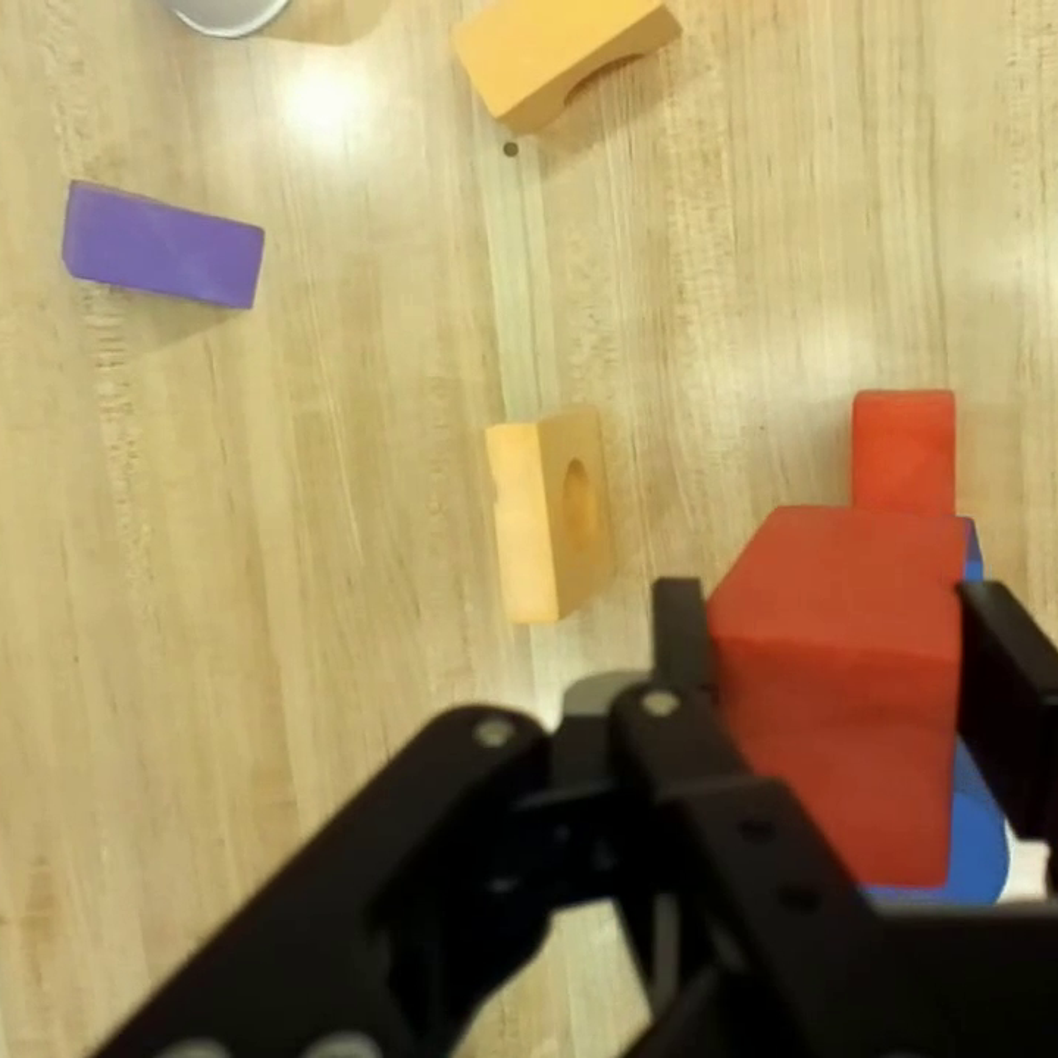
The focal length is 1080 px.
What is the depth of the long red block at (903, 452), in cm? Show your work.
True size ≈ 3.7 cm
Edge pixels: (851, 452), (955, 452)
Size in the image = 955 − 851 = 104 px
Distance from the camera = focal length × true size ÷ size in the image = 1080 × 3.7 ÷ 104 = 38.4 cm
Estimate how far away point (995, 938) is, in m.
0.090
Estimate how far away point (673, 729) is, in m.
0.118
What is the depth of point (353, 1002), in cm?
8.1
